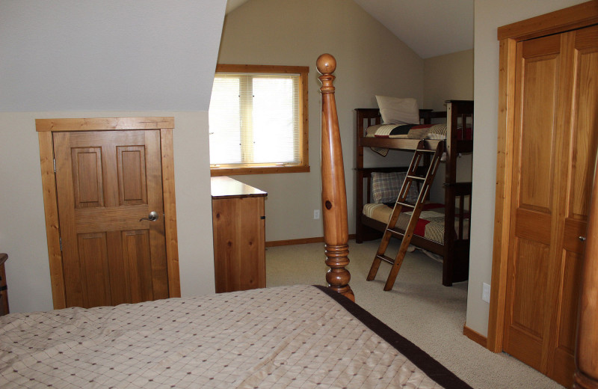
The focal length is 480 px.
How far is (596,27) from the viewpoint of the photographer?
227 cm

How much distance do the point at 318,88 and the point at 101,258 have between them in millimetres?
3464

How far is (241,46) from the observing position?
5.36 m

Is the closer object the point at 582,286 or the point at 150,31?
the point at 582,286

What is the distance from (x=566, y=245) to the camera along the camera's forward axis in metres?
2.50

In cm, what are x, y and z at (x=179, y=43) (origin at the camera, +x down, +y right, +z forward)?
(-76, -60, 243)

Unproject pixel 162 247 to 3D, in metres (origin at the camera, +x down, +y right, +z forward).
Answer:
(0.34, -0.86, 3.01)

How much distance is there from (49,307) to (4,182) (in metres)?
0.78

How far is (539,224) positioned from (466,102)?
1628 mm

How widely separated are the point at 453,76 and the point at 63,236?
4.41 meters

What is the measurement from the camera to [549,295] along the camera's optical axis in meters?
2.60

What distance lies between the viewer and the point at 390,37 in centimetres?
591

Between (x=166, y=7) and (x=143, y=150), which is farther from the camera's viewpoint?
(x=143, y=150)

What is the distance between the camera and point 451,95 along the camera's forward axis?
5543mm

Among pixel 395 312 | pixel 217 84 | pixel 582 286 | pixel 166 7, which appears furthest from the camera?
pixel 217 84

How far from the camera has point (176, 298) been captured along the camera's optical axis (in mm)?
1890

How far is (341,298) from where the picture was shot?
1856 mm

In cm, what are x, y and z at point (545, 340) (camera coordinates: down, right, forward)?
(80, 136, 265)

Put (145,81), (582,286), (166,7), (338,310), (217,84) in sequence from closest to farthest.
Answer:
(582,286)
(338,310)
(166,7)
(145,81)
(217,84)

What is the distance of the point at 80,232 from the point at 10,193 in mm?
433

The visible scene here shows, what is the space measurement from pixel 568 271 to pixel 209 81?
218 cm

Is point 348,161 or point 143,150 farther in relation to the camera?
point 348,161

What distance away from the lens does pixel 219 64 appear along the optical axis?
5.28 m
